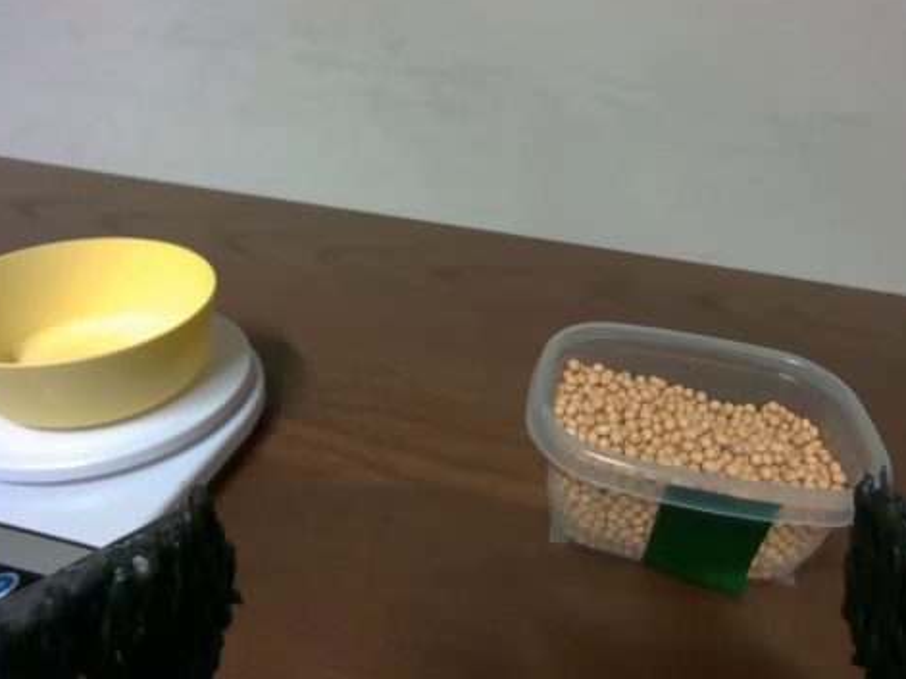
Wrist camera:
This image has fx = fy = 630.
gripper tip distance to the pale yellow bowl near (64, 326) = 32.5 cm
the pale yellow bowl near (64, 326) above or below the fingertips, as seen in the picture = above
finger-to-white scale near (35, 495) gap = 26.5 cm
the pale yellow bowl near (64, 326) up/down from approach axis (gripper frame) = down by 5.7 cm
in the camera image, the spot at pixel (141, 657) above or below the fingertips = below
